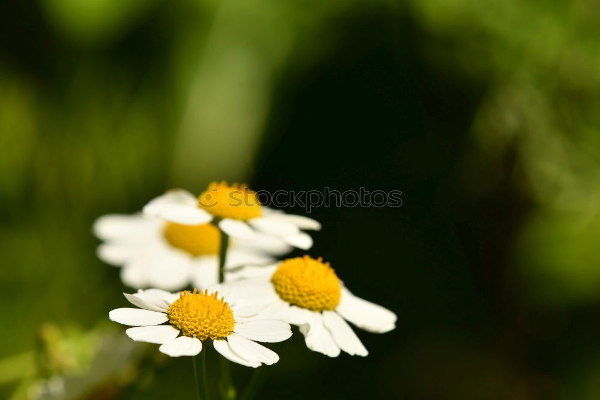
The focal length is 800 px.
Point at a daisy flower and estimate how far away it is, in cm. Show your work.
Location: (202, 325)
Endpoints: (112, 310), (287, 337)
Span in the image = √((287 − 112)² + (337 − 310)²) = 177 px
Physical span ≈ 1.9 cm
Depth = focal length × physical span / span in the image = 800 × 1.9 / 177 = 8.6 cm
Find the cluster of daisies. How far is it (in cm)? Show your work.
Location: (228, 278)
Endpoints: (96, 235), (394, 326)
Span in the image = √((394 − 96)² + (326 − 235)²) = 312 px
Physical span ≈ 3.9 cm
Depth = focal length × physical span / span in the image = 800 × 3.9 / 312 = 10.0 cm
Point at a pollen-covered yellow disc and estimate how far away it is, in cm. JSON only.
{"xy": [308, 283], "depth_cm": 9.7}
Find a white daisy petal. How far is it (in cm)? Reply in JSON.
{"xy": [177, 208], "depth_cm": 10.4}
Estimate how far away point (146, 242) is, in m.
0.14
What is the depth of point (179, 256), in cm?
13.2
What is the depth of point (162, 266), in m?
0.13
